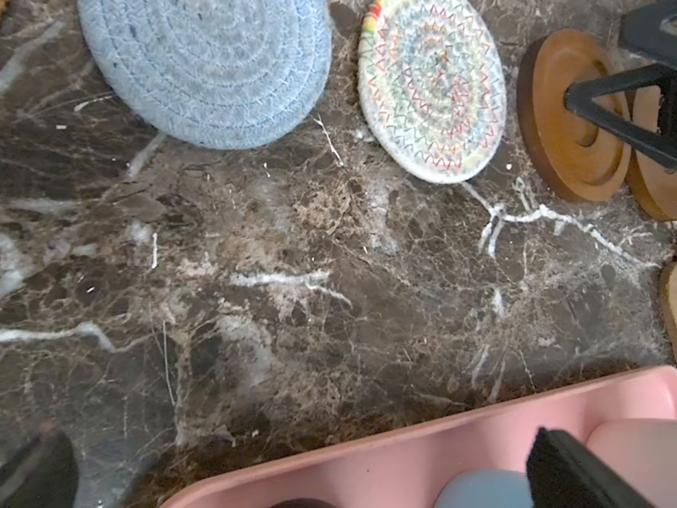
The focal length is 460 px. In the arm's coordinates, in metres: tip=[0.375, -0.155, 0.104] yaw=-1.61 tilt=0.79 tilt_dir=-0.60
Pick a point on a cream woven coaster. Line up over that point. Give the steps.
Cream woven coaster: pixel (431, 80)
Going straight down, the gripper lands at: (181, 383)
Error right in the picture ≈ 0.125 m
Error up in the picture ≈ 0.135 m
Picture right, in the arm's axes = (cos(yaw), sin(yaw)) = (cos(-1.61), sin(-1.61)) = (-0.039, -0.999)
Picture up, in the arm's axes = (-sin(yaw), cos(yaw)) = (0.999, -0.039)
Move = error right · picture right + error up · picture up = 0.125 · (-0.039, -0.999) + 0.135 · (0.999, -0.039) = (0.130, -0.130) m
New position = tip + move = (0.375, -0.155) + (0.130, -0.130) = (0.505, -0.285) m
Distance to move = √(0.130² + (-0.130)²) = 0.184 m
Lined up already (within 0.02 m)? 0.184 ≥ 0.02, so no
